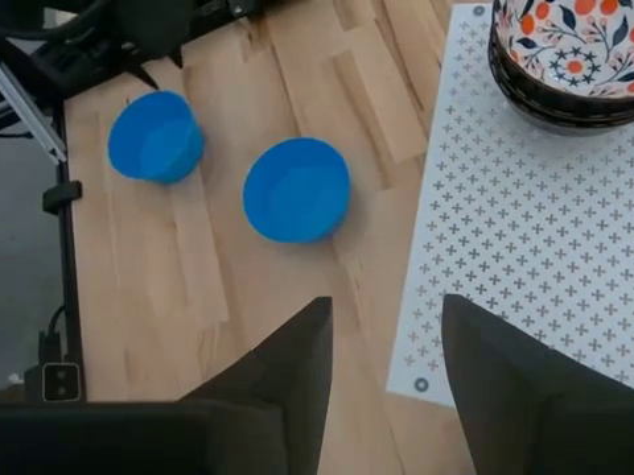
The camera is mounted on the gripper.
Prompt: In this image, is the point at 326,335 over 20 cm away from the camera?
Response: no

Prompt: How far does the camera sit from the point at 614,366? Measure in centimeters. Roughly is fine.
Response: 25 cm

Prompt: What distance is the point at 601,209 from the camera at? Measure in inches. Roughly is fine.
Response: 11 in

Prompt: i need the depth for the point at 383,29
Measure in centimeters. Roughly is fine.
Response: 53 cm

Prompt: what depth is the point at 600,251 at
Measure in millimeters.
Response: 266 mm

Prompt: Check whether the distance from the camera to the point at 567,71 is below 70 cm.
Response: yes

